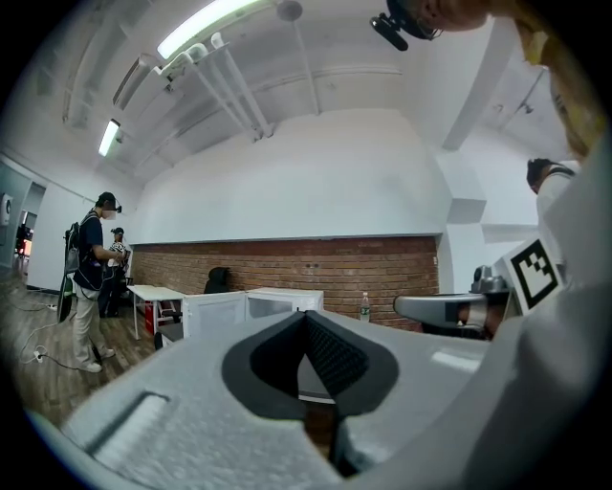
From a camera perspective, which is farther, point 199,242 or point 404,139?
point 199,242

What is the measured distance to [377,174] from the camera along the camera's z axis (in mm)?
1133

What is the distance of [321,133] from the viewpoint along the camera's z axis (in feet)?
4.545

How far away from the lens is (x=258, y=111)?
1.263 meters

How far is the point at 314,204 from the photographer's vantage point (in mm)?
1209

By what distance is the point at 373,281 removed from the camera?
1087mm

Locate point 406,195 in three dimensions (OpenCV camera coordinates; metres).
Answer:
(0.840, -0.393, 1.033)

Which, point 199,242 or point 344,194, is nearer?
point 344,194

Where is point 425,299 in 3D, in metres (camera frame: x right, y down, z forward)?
(0.124, 0.059, 0.120)

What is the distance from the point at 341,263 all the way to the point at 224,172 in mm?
1789

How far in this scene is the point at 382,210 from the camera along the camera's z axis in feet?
3.481

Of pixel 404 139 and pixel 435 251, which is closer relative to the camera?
pixel 435 251

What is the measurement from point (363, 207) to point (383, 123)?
1146 millimetres

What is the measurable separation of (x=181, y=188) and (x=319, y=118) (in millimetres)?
2362

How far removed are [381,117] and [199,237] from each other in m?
2.585

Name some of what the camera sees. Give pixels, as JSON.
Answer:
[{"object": "microwave", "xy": [276, 301]}]

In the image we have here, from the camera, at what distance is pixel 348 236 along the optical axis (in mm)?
1125

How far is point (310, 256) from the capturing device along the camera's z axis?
1.260m
